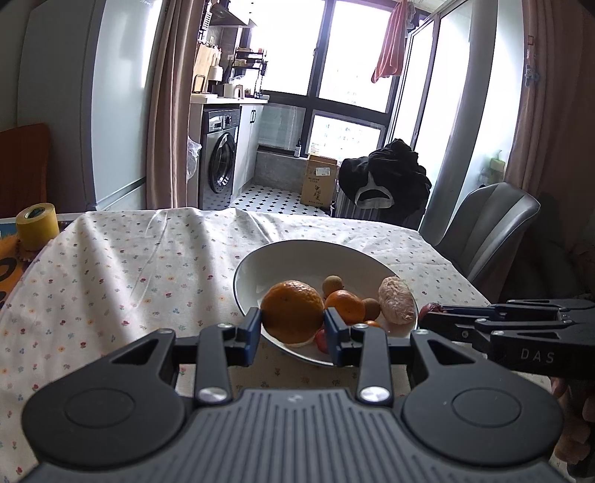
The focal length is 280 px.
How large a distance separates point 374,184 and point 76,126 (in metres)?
1.234

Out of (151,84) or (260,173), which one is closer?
(151,84)

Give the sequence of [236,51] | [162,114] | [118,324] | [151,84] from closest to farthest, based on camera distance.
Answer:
[118,324] < [151,84] < [162,114] < [236,51]

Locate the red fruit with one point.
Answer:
(431,308)

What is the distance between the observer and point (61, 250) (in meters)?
0.296

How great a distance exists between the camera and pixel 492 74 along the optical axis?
86.2 centimetres

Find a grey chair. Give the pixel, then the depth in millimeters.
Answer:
[483, 230], 1003 millimeters

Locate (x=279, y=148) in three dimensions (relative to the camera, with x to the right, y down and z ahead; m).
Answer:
(-0.152, -1.075, 2.842)

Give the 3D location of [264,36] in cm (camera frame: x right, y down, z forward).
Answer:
(-30.6, -223.1, 227.1)

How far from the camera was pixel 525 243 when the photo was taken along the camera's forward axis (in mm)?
1018

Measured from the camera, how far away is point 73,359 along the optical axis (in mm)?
183

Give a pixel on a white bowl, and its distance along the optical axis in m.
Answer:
(298, 246), 0.370 m

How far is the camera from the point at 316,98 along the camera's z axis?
250.1 cm

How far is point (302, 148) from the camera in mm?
2778

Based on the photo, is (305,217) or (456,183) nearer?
(305,217)

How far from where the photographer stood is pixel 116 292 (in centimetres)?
25.8

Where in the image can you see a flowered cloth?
(130,268)

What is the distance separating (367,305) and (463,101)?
4.127 feet

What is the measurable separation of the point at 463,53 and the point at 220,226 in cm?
161.8

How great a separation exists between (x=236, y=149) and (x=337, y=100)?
1.216 meters

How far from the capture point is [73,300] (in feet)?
0.797
